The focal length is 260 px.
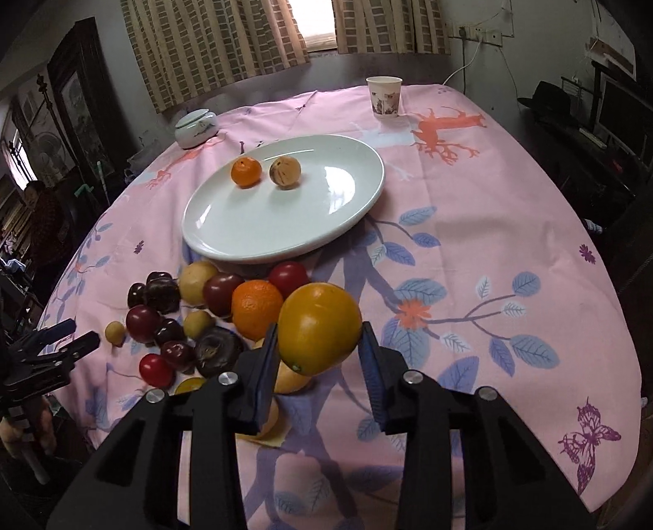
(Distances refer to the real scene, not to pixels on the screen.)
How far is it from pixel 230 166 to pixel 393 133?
0.898 ft

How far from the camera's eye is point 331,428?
0.143 metres

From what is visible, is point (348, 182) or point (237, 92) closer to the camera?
point (348, 182)

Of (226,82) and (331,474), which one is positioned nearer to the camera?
(331,474)

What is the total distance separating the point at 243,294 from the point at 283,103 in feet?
2.185

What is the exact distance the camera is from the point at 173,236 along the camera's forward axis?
1.035 feet

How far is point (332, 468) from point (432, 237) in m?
0.208

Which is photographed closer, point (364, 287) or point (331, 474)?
point (331, 474)

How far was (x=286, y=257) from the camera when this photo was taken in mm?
220

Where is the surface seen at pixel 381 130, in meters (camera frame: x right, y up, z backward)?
(0.098, 0.236, -0.398)

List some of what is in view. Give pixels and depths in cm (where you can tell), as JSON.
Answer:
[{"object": "paper cup", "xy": [383, 96], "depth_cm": 40.8}, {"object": "white plate", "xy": [325, 226]}, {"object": "speckled tan fruit", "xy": [284, 171], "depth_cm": 30.1}, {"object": "yellow-orange fruit", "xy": [319, 328], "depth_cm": 9.6}, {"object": "lidded ceramic jar", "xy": [196, 128], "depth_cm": 55.4}, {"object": "person", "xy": [43, 210]}]

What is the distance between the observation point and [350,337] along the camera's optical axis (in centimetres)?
10.1

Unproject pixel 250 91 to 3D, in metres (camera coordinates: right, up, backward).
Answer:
(-0.385, 0.889, -1.046)

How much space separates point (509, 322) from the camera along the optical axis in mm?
154

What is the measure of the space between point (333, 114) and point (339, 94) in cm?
16.7

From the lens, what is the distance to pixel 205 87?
991 millimetres

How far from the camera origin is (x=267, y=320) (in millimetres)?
172

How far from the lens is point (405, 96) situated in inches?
20.38
